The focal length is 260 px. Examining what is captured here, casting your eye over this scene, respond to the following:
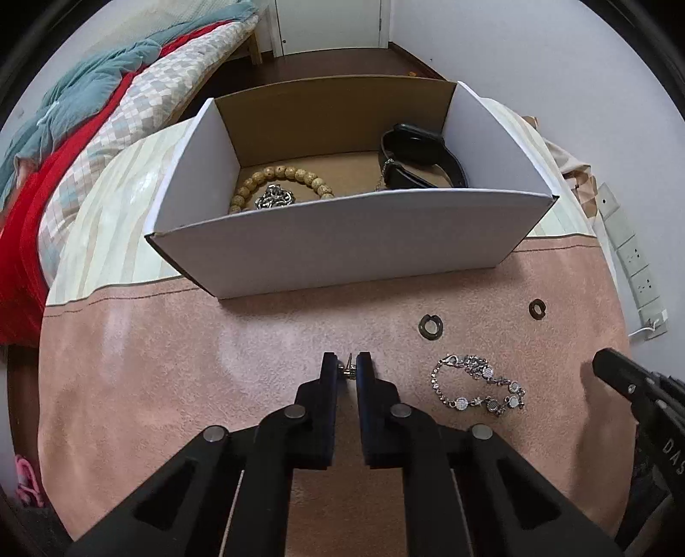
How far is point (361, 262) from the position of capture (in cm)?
12.3

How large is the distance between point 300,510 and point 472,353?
0.123 m

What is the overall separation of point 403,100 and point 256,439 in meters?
0.204

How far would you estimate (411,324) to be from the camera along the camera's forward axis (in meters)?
0.135

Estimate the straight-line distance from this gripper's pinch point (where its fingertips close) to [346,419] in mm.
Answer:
31

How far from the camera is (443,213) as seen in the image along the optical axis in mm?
93

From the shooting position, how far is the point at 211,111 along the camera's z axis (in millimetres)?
121

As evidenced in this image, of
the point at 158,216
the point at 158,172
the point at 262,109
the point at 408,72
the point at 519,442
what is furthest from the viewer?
the point at 408,72

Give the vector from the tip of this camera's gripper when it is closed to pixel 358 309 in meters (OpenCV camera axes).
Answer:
(0.008, -0.025, 0.008)

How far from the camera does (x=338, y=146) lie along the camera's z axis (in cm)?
17.9

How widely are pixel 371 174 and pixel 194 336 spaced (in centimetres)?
16.0

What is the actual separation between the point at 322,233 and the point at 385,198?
0.090ft

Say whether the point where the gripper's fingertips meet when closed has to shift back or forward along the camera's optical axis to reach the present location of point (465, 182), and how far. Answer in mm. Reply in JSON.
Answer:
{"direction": "forward", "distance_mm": 21}

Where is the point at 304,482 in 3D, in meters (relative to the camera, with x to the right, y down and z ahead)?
(-0.020, 0.094, 0.103)

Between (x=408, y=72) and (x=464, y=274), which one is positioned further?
(x=408, y=72)

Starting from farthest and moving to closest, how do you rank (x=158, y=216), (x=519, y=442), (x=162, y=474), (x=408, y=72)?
(x=408, y=72)
(x=519, y=442)
(x=158, y=216)
(x=162, y=474)

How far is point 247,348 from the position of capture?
0.428 ft

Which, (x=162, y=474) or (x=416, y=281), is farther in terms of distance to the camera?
(x=416, y=281)

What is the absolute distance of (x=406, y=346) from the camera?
13.0cm

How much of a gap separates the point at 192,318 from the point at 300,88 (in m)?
0.160

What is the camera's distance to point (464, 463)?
2.40 inches

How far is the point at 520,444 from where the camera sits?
4.12 inches

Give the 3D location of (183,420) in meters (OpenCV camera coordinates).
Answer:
(-0.090, 0.072, 0.113)

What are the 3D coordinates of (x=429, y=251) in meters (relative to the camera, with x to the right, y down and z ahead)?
(0.041, -0.019, 0.121)

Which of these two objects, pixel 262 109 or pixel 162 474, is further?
pixel 262 109

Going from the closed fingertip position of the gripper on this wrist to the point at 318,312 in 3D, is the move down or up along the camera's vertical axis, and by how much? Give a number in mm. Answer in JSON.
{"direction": "up", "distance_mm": 23}

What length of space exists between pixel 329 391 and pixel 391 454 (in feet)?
0.110
